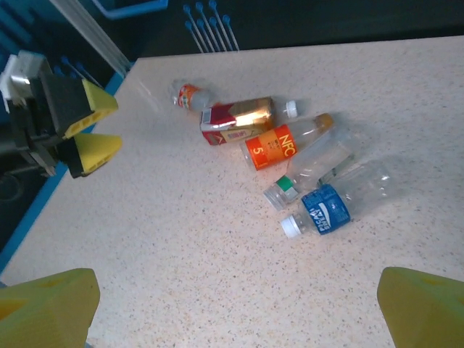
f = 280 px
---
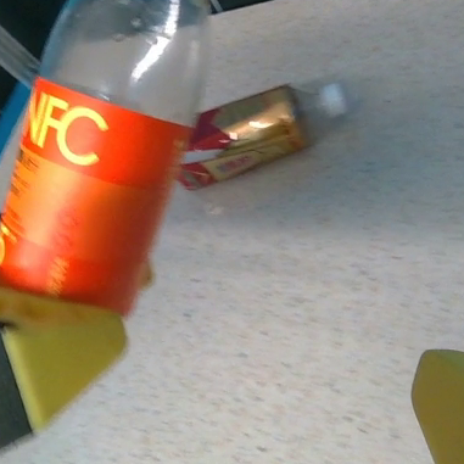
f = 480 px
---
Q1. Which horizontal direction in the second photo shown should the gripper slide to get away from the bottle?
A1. right

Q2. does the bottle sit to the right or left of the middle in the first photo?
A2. right

